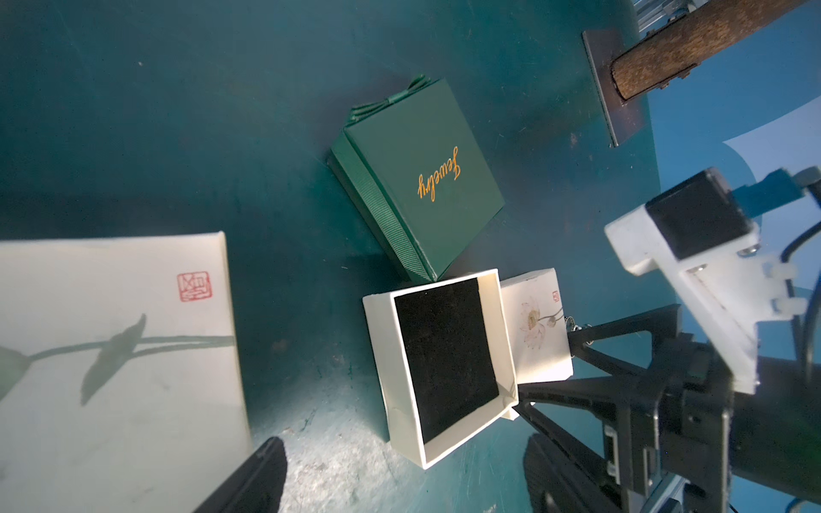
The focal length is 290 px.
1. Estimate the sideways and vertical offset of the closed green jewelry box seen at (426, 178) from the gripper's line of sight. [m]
0.011 to the right, 0.060 up
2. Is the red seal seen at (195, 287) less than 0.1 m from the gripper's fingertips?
yes
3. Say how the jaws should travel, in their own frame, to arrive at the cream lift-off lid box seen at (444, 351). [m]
0.023 to the right, 0.031 down, 0.073 forward
